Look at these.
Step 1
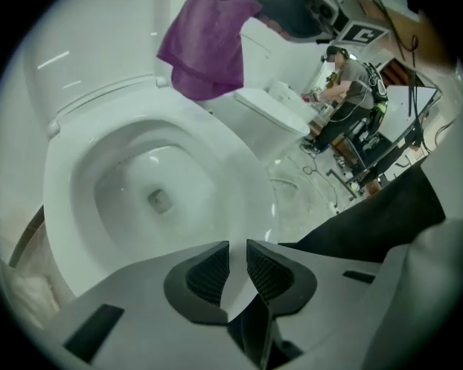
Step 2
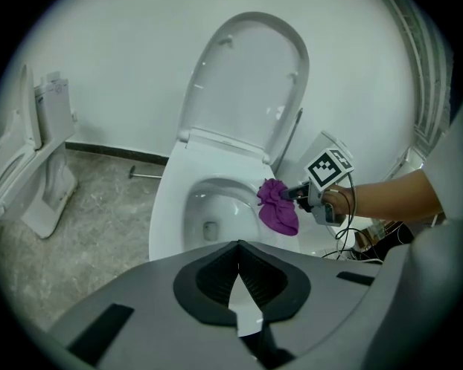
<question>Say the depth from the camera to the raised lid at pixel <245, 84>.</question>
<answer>314 mm</answer>
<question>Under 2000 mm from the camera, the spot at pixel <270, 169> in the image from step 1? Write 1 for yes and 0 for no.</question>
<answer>1</answer>
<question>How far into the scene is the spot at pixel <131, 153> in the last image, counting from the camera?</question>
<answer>761 mm</answer>
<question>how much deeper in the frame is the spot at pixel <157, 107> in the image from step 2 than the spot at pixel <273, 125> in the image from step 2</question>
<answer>150 mm</answer>
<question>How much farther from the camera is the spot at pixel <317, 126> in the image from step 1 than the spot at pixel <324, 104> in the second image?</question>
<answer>1228 mm</answer>
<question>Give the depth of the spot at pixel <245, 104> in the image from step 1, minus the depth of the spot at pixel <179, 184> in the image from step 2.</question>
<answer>230 mm</answer>
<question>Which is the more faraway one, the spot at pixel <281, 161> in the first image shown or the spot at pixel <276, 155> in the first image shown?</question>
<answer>the spot at pixel <281, 161> in the first image shown</answer>
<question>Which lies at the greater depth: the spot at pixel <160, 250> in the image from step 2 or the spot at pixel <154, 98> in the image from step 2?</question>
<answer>the spot at pixel <154, 98> in the image from step 2</answer>
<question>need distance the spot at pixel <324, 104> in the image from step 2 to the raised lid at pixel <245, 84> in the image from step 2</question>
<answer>755 mm</answer>
